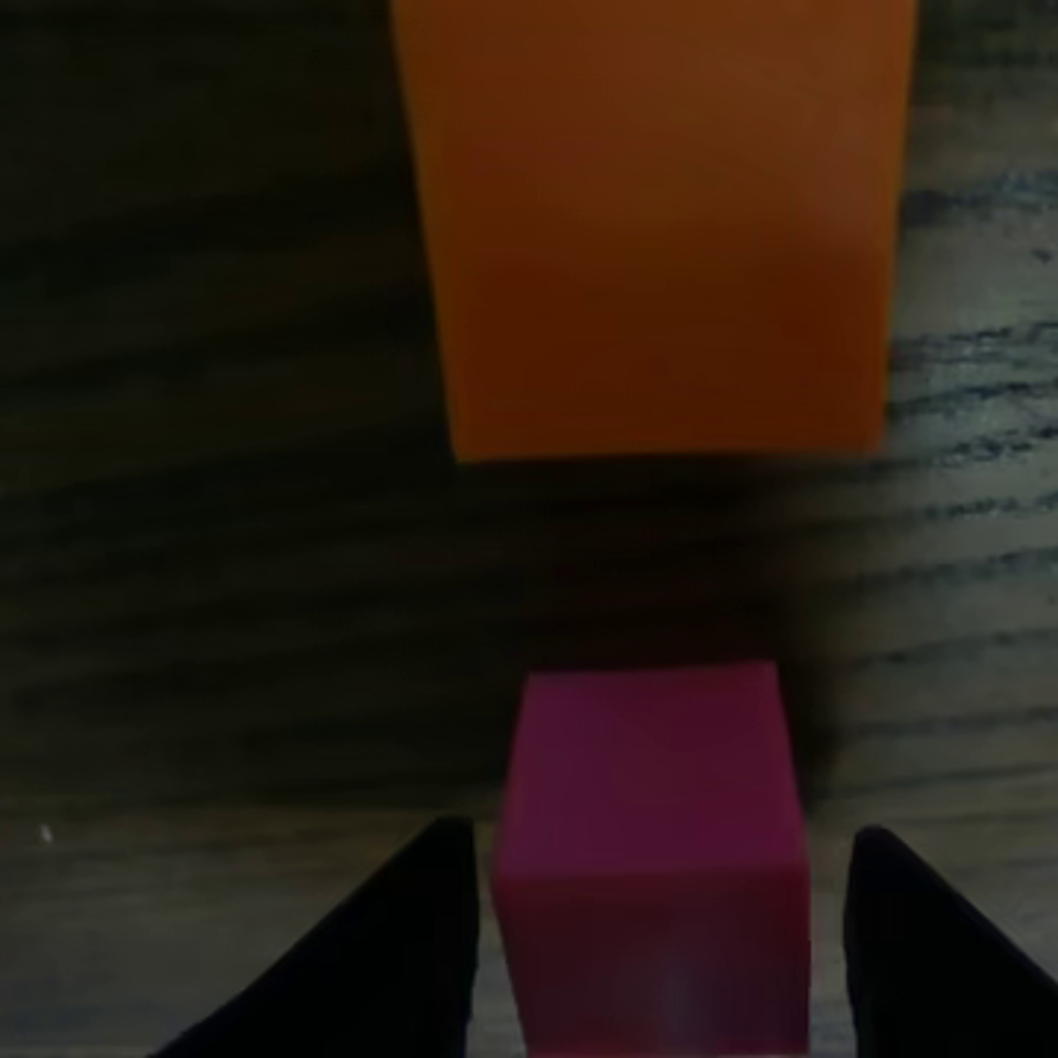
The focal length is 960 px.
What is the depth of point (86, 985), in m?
0.122
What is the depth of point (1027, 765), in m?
0.103
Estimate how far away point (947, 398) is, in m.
0.084
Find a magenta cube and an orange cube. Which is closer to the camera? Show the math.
Magenta cube: pixel (648, 839), depth ≈ 7.7 cm
Orange cube: pixel (650, 221), depth ≈ 4.9 cm
Depths: 4.9 < 7.7
Closer to the camera: orange cube
